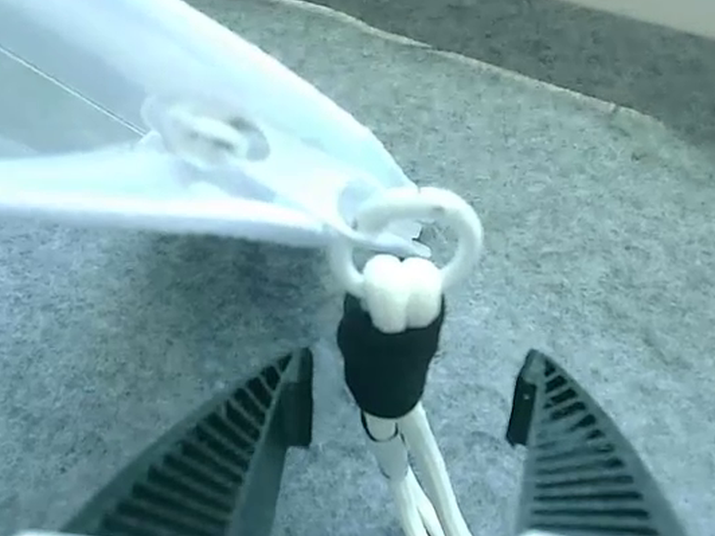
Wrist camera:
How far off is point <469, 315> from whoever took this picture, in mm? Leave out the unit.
243

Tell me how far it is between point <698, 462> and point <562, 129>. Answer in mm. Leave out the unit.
174

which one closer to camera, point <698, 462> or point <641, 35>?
point <698, 462>

